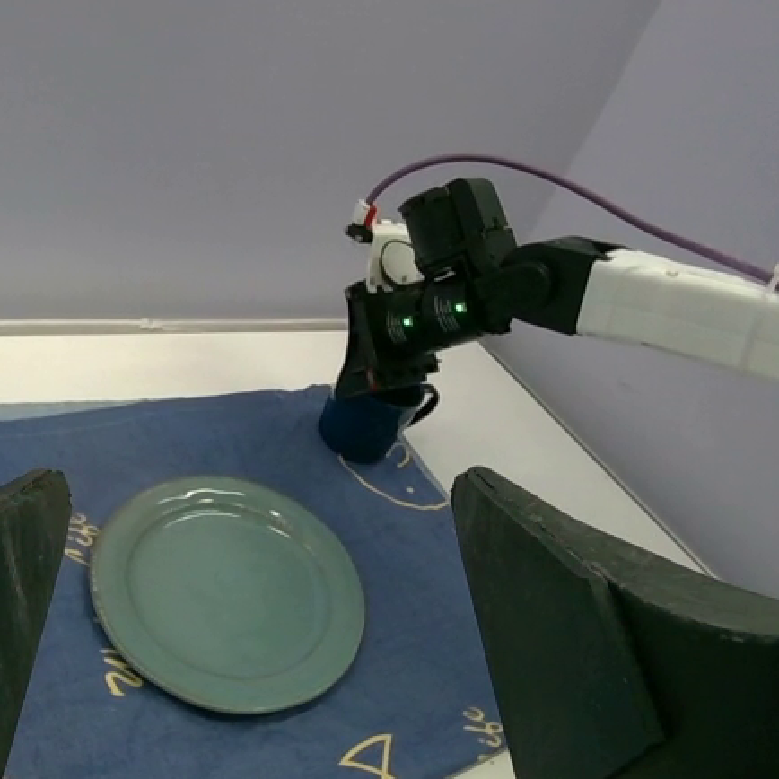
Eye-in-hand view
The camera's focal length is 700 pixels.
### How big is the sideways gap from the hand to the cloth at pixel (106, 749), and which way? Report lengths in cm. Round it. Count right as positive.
-11

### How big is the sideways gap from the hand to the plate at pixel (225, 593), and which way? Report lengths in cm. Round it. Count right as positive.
-4

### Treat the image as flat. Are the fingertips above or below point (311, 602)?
Above.

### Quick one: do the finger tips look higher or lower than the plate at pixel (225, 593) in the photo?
Higher.

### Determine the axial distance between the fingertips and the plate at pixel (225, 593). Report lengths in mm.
148

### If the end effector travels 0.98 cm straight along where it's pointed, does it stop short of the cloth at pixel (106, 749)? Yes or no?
Yes.

